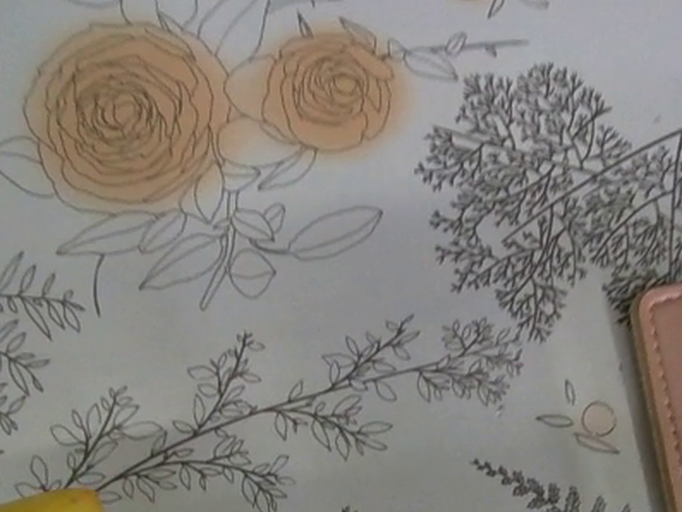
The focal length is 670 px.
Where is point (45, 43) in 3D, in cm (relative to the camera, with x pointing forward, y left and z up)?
(14.6, 6.0, 4.4)

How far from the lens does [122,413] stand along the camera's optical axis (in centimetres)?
13.6

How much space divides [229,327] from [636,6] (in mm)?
116

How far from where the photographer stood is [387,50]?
0.481ft

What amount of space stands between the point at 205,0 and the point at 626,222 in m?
0.103

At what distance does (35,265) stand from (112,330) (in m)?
0.020

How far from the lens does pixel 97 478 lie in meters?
0.134

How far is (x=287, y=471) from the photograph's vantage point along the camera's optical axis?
134mm

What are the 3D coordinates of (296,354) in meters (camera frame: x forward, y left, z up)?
(0.138, 0.009, -0.020)

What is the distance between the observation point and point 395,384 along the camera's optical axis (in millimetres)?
137

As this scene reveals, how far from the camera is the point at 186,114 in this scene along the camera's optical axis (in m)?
0.144

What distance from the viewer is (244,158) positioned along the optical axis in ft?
0.470

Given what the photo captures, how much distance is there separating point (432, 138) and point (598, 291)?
0.161 feet

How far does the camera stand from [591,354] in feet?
0.451

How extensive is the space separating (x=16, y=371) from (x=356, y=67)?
92mm

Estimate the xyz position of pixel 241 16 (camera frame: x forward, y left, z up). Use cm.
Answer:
(14.7, 2.1, 5.1)

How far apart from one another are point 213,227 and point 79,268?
1.07 inches

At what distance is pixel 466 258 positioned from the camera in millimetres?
140
